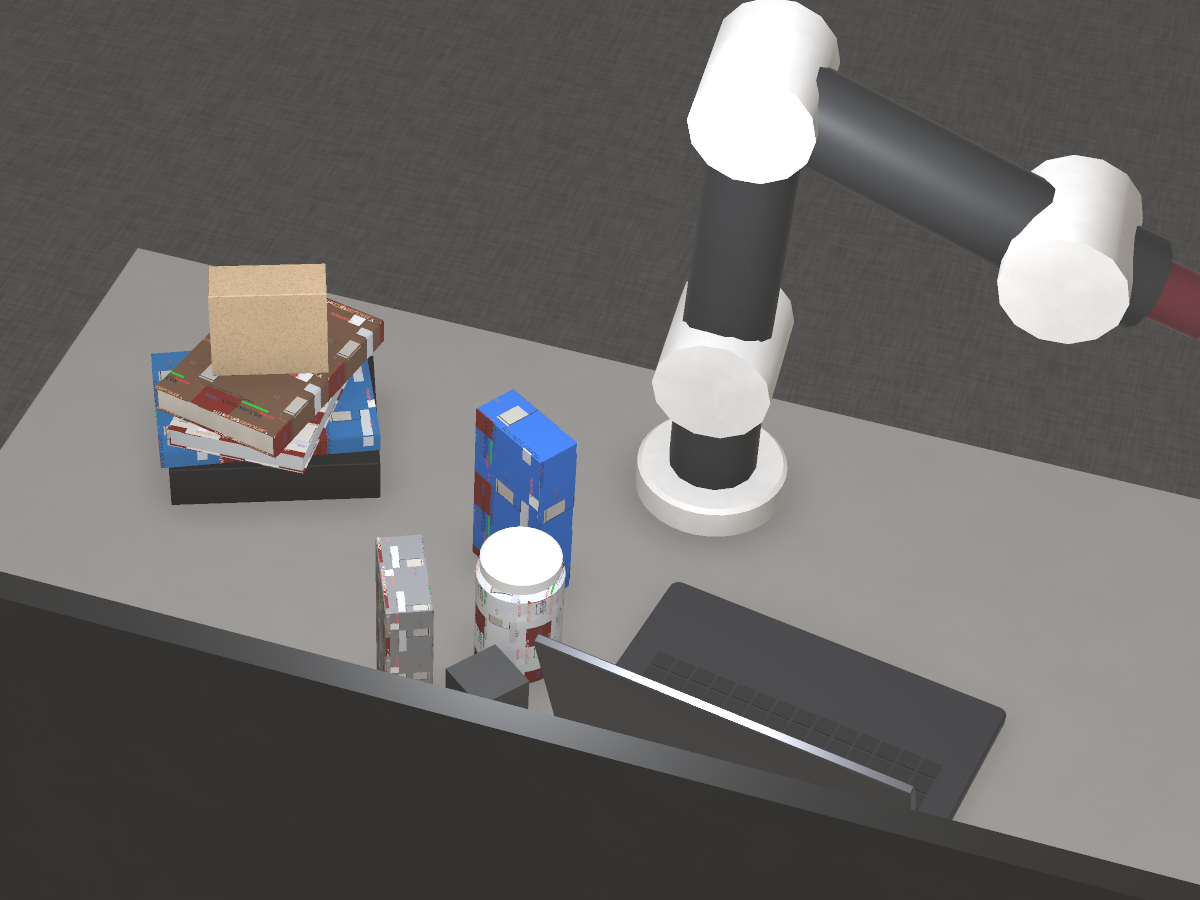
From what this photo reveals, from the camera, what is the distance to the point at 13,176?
13.638ft

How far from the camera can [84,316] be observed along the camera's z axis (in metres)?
3.938

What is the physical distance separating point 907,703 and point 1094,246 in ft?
1.450

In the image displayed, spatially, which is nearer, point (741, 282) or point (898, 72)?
point (741, 282)

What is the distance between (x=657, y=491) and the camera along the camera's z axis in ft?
8.425

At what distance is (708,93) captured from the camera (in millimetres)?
2259

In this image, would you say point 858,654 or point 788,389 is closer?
point 858,654

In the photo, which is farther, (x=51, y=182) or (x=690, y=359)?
(x=51, y=182)

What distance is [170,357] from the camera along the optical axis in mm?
2625

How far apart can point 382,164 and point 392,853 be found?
2.582 meters

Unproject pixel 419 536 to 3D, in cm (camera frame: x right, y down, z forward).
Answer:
(-14.7, 7.0, 232.1)

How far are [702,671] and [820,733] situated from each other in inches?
4.62

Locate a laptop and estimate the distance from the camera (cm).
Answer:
(782, 697), 242.2 cm

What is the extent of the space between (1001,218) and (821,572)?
42.8cm

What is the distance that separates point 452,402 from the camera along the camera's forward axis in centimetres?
269.0

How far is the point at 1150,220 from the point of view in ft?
13.811

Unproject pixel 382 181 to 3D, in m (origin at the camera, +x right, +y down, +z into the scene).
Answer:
(-0.319, -0.394, 4.190)

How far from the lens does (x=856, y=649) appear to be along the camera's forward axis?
8.146ft
